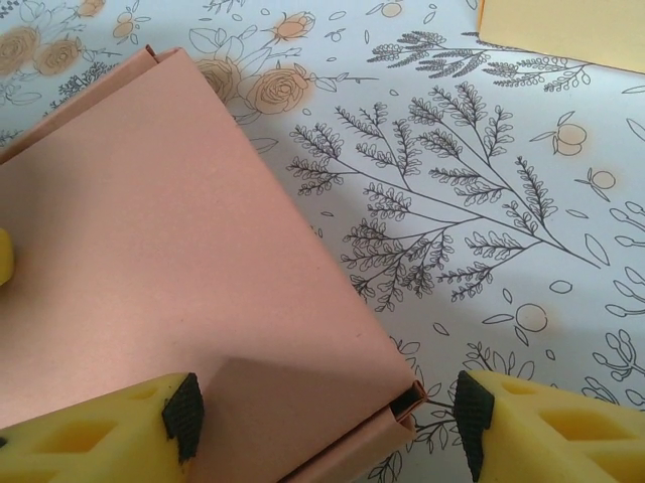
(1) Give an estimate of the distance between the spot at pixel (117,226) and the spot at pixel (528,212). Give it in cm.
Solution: 13.3 centimetres
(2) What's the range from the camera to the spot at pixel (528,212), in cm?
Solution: 13.4 centimetres
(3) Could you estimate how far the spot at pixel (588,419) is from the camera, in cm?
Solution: 7.0 centimetres
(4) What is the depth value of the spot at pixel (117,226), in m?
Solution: 0.117 metres
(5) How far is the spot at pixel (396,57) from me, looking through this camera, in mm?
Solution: 171 millimetres
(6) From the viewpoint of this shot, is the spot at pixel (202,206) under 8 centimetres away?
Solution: No
